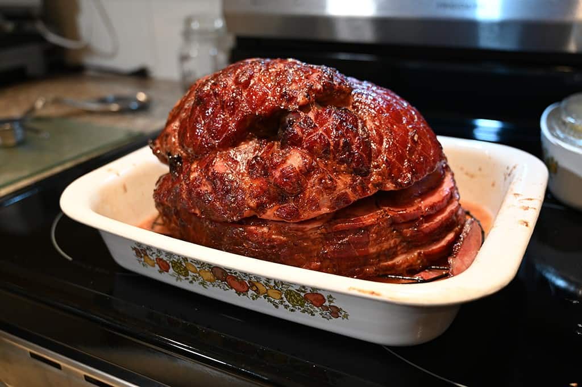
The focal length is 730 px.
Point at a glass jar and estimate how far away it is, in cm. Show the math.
Location: (202, 48)
Opposite edges: (187, 89), (213, 15)
Span in pixels = √((213 − 187)² + (89 − 15)²) = 78 px
True span ≈ 11.8 cm
Distance = focal length × true span / span in pixels = 730 × 11.8 / 78 = 110.4 cm
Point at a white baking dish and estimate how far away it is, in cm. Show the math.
Location: (340, 294)
Opposite edges: (64, 210), (522, 252)
Span in pixels = √((522 − 64)² + (252 − 210)²) = 460 px
True span ≈ 32.4 cm
Distance = focal length × true span / span in pixels = 730 × 32.4 / 460 = 51.4 cm
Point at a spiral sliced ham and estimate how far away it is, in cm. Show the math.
Location: (310, 173)
Opposite edges: (161, 133), (480, 240)
Span in pixels = √((480 − 161)² + (240 − 133)²) = 336 px
True span ≈ 25.1 cm
Distance = focal length × true span / span in pixels = 730 × 25.1 / 336 = 54.5 cm
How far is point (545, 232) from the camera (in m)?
0.62
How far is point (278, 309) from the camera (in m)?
0.52
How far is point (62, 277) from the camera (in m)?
0.58
